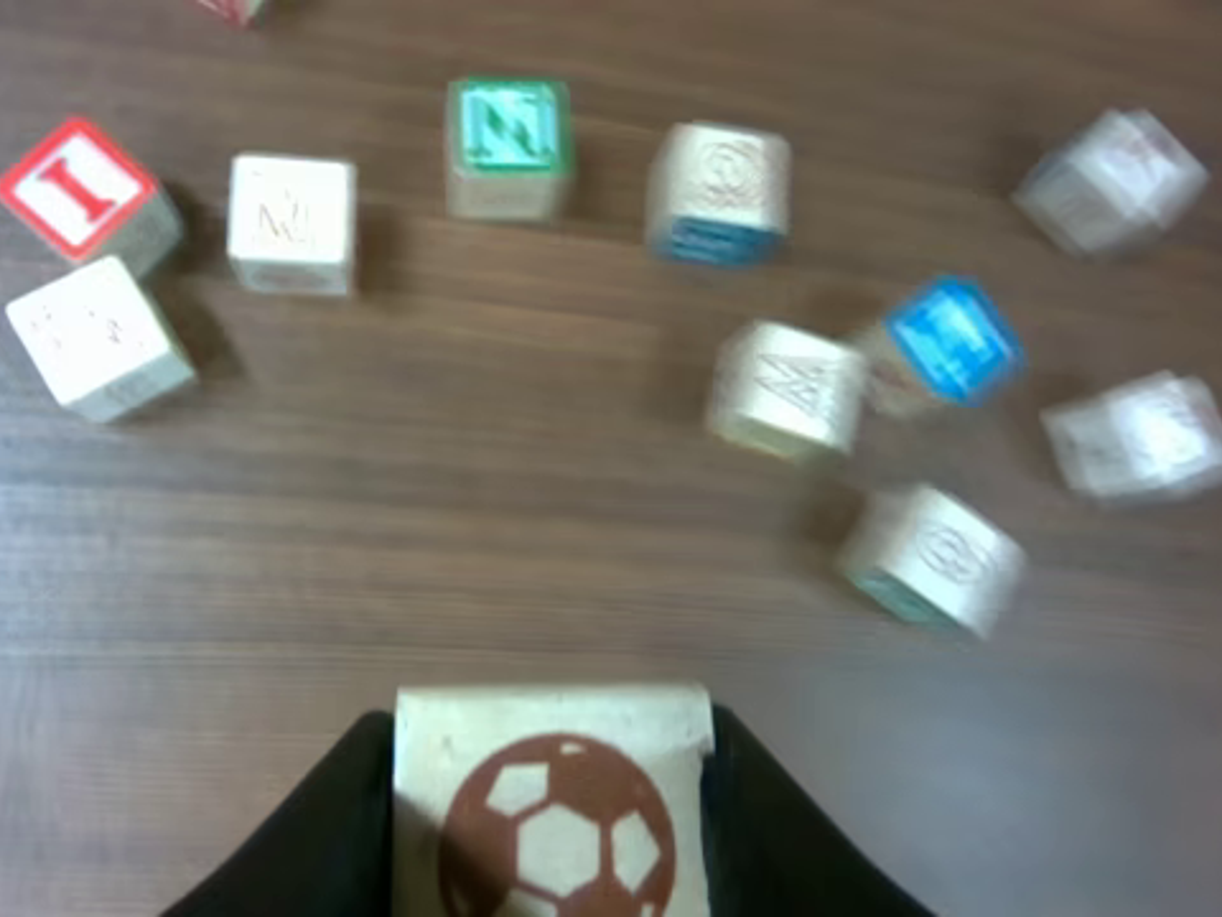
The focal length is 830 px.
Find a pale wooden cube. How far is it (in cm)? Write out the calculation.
Location: (291, 207)
Endpoints: (288, 294), (296, 159)
Size in the image = √((296 - 288)² + (294 - 159)²) = 135 px
Actual size ≈ 3.8 cm
Depth = focal length · actual size / size in the image = 830 · 3.8 / 135 = 23.4 cm
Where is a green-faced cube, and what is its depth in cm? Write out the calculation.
Location: (507, 113)
Endpoints: (509, 80), (509, 220)
Size in the image = 220 - 80 = 140 px
Actual size ≈ 4.1 cm
Depth = focal length · actual size / size in the image = 830 · 4.1 / 140 = 24.3 cm
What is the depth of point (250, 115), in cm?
25.9
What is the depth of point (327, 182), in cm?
22.8
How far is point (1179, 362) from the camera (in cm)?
30.2
